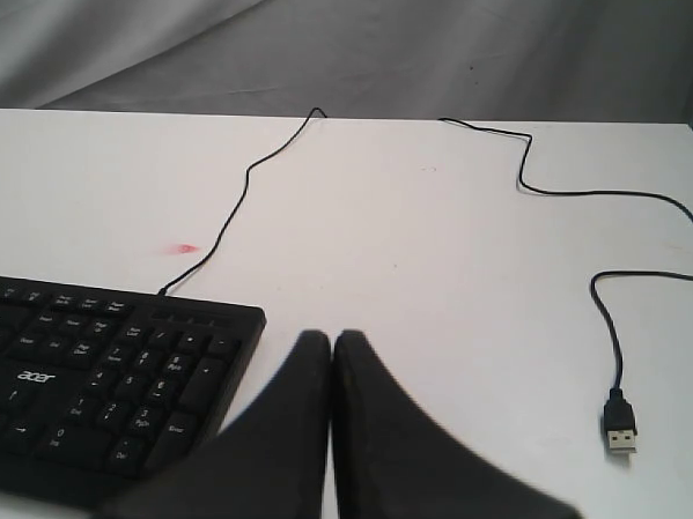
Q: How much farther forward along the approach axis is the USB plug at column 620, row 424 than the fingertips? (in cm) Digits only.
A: 15.1
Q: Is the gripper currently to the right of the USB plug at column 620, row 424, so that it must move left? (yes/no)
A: no
